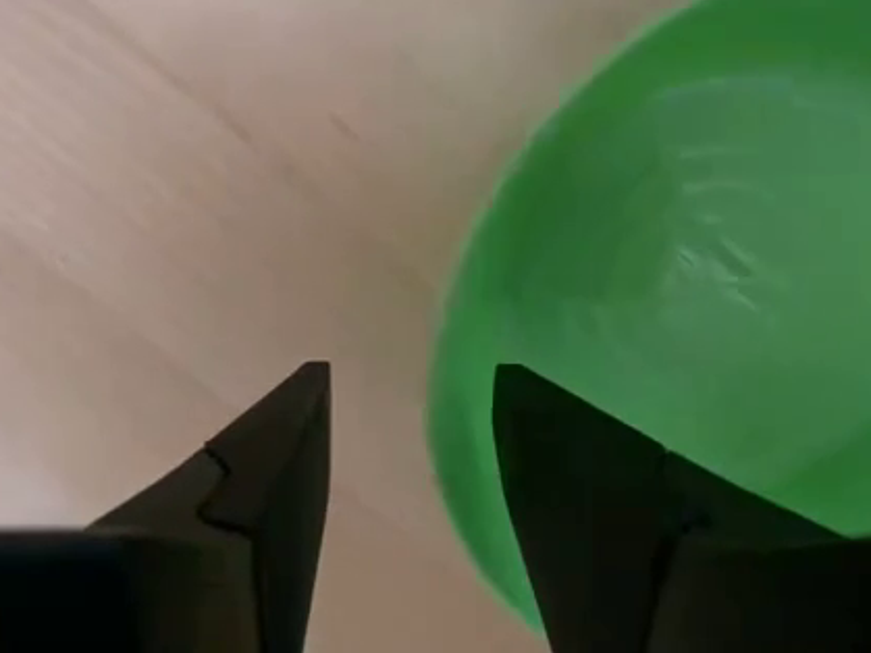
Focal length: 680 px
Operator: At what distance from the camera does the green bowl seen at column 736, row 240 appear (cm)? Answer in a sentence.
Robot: The green bowl seen at column 736, row 240 sits 13.3 cm from the camera.
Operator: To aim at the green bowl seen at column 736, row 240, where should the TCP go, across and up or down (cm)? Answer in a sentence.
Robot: The horizontal and vertical correction to target the green bowl seen at column 736, row 240 is 6.5 cm to the right and 1.6 cm up.
